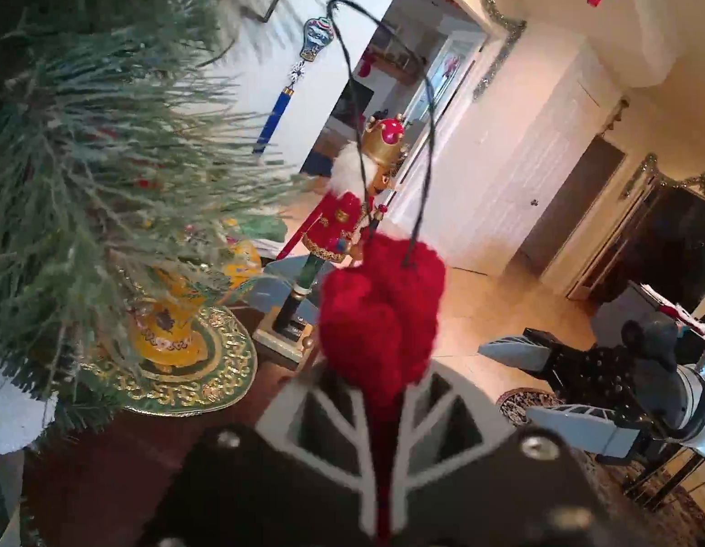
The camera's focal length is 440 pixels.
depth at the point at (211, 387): 54 centimetres
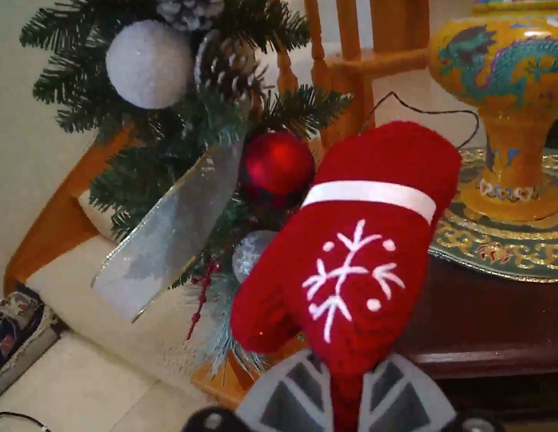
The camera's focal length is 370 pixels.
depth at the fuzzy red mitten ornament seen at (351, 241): 11 centimetres
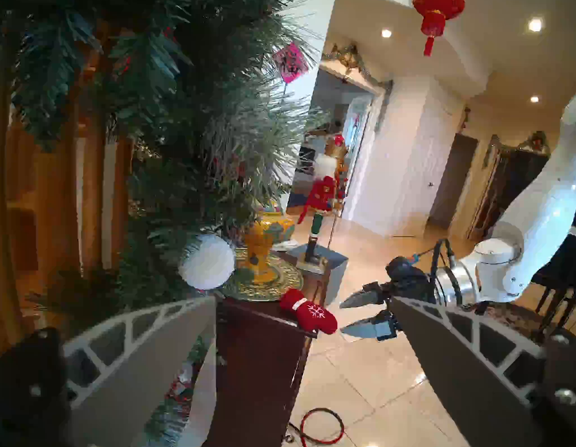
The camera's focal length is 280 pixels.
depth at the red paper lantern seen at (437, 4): 169 centimetres
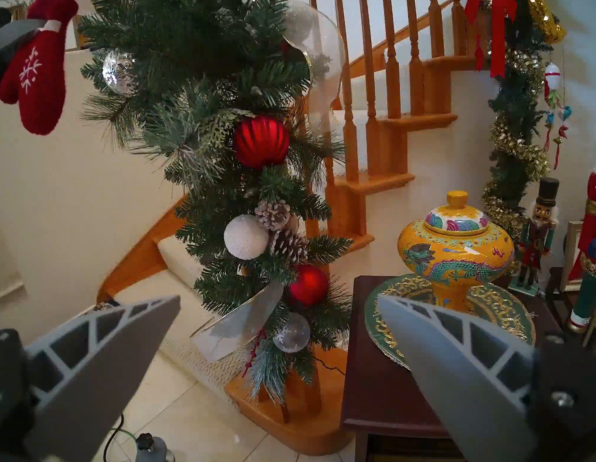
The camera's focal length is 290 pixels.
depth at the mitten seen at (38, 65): 17 centimetres
